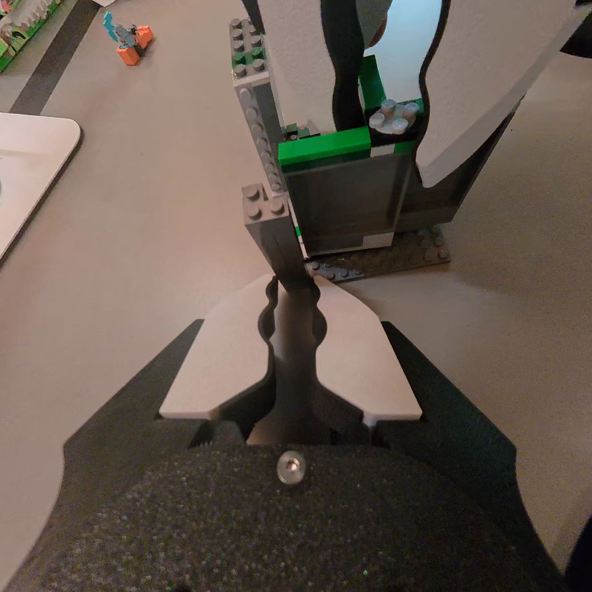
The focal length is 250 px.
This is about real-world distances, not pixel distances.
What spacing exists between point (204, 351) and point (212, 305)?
0.086 m

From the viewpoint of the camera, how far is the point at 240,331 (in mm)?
88

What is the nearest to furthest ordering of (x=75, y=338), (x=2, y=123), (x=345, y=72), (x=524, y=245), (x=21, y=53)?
(x=345, y=72), (x=524, y=245), (x=75, y=338), (x=2, y=123), (x=21, y=53)

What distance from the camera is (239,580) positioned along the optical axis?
3.6 cm

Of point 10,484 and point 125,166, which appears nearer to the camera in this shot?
point 10,484

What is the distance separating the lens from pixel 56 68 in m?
0.281

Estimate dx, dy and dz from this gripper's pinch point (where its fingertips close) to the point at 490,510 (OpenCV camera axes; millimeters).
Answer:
(38, 50, -96)

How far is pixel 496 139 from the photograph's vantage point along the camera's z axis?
3.47 inches

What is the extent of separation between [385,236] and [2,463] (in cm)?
26.4

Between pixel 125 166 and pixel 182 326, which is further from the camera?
pixel 125 166

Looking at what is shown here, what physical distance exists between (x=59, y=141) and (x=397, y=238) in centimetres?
31.7

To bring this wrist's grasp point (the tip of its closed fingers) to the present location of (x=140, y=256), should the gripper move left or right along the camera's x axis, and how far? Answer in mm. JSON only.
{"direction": "left", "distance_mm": 113}

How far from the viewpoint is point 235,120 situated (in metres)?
0.209

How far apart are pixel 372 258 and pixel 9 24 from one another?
50.6 cm

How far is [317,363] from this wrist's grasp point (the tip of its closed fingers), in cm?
7.4

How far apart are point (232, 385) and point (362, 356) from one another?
0.041m

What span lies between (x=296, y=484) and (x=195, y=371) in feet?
0.135

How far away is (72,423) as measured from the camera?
5.99 inches

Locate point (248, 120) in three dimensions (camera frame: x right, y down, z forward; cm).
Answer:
(-2.3, -8.6, 12.1)

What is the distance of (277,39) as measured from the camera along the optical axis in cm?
7.4

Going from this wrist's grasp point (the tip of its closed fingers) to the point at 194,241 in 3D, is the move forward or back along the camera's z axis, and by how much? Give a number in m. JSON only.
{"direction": "forward", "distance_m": 0.035}

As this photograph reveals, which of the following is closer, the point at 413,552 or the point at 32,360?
the point at 413,552

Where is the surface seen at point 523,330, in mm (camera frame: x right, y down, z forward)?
(116, 17, 127)

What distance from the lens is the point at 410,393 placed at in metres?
0.068

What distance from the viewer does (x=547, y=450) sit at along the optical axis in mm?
111

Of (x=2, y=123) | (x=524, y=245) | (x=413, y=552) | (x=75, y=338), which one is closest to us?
(x=413, y=552)

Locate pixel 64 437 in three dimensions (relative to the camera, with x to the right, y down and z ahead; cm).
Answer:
(-14.0, 8.6, 15.0)
